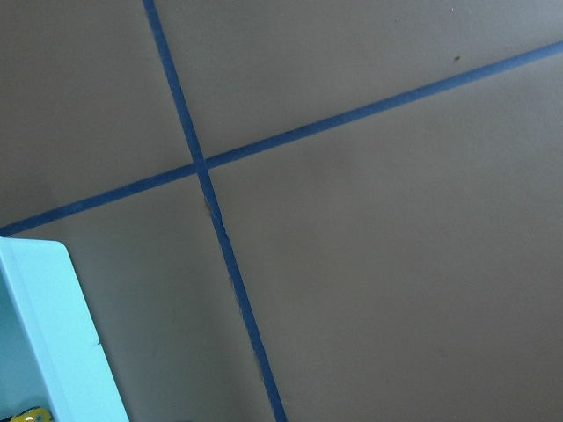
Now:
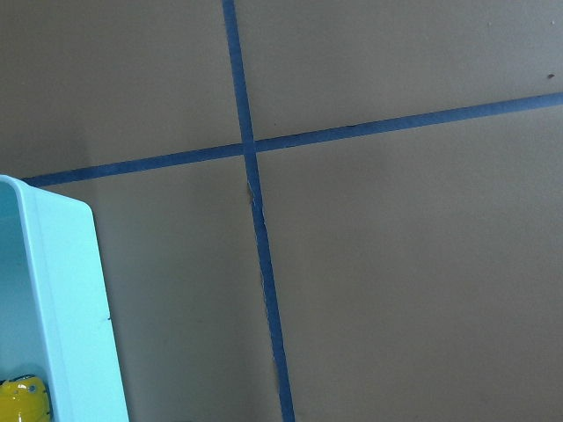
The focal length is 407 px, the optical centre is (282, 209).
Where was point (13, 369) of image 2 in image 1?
[18, 405]
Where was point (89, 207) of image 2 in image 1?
[63, 245]
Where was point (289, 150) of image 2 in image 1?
[237, 162]
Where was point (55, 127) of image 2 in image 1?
[18, 177]
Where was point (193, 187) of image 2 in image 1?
[156, 210]
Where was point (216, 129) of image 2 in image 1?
[168, 154]
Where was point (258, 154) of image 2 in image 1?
[210, 170]
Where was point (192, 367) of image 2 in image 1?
[182, 372]
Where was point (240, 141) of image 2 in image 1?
[191, 161]
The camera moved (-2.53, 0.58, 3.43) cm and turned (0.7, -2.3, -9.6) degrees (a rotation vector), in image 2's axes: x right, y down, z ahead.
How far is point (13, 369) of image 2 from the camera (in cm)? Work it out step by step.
Same point in image 1: (18, 405)
Lens distortion: small
Corrected for the turn = (18, 405) rotated by (-0.7, 2.3, 9.6) degrees = (11, 361)
Parallax in y = 361 - 369 = -8 px, too small to triangulate
Depth by eye ~ 33.8 cm
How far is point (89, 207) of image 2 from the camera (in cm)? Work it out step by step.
Same point in image 1: (63, 245)
Lens distortion: small
Corrected for the turn = (63, 245) rotated by (-0.7, 2.3, 9.6) degrees = (80, 214)
Parallax in x = 80 - 89 = -9 px, too small to triangulate
Depth by eye ~ 34.3 cm
